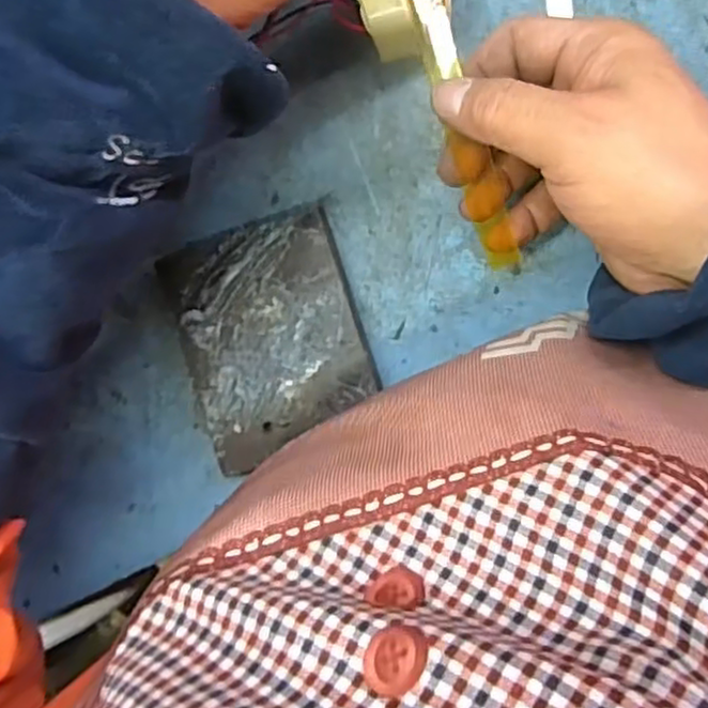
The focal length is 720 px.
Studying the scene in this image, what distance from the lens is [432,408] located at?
0.844 feet

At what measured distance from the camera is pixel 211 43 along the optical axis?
0.647 ft

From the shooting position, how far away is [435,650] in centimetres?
19.1

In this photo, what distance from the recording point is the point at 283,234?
1.121ft

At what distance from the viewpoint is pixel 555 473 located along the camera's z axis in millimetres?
212

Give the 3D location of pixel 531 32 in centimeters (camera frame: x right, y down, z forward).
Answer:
(6.7, -12.3, 25.2)

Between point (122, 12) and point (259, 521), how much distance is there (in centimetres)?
16.1

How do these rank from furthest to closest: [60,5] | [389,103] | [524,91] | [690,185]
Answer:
[389,103]
[524,91]
[690,185]
[60,5]

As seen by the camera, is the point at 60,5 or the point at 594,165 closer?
the point at 60,5

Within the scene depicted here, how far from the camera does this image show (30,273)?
0.22 m

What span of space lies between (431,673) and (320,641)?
34 millimetres

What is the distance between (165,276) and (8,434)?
0.11 metres

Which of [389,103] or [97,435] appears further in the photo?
[97,435]

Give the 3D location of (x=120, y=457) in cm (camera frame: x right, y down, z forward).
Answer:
(-10.7, 4.3, 39.3)

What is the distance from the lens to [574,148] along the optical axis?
0.728ft

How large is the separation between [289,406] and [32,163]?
17.9 centimetres

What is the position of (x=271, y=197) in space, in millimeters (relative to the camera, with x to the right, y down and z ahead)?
(-38, -77, 352)

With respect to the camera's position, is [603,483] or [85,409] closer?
[603,483]

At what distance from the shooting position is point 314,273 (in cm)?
34.1

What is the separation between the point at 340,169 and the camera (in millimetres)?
342

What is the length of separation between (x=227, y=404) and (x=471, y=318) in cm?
11.9

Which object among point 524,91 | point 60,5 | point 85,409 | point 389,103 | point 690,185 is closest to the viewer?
point 60,5

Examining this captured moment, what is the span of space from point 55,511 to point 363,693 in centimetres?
25.2
